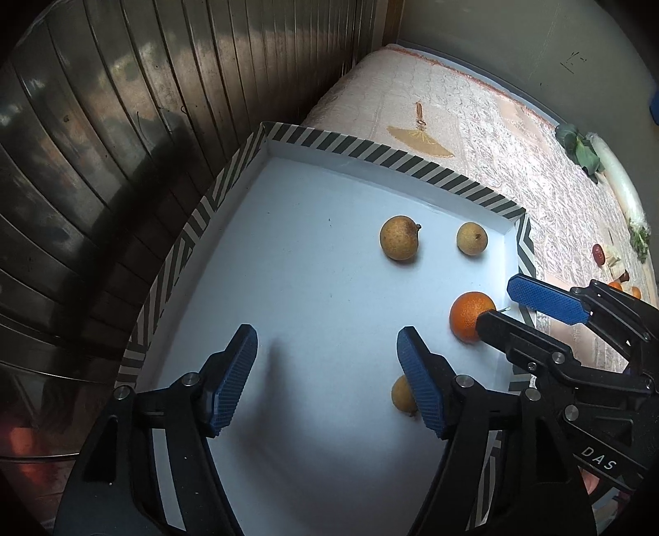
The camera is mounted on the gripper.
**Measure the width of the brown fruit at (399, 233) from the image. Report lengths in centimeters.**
2.4 cm

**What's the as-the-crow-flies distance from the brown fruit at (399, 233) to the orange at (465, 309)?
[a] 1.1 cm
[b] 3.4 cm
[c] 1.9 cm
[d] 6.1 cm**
[d]

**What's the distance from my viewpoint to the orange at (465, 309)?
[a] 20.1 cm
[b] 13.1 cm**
[b]

